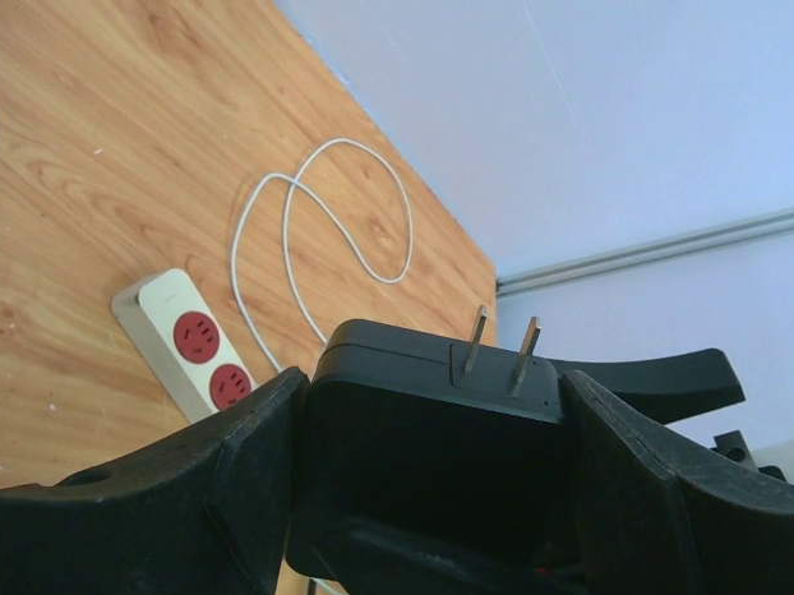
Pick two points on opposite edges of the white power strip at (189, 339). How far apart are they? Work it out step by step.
Real span ≈ 5.1 cm
Opposite edges: (150, 365), (216, 322)
Apparent span = √((216 − 150)² + (365 − 322)²) = 79 px
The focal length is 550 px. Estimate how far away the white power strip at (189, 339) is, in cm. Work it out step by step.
Depth = focal length × real span / apparent span = 550 × 5.1 / 79 = 35.5 cm
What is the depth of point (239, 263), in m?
0.468
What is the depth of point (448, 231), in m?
0.871
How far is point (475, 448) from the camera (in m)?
0.120
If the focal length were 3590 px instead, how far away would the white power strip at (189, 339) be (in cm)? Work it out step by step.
Depth = focal length × real span / apparent span = 3590 × 5.1 / 79 = 231.8 cm
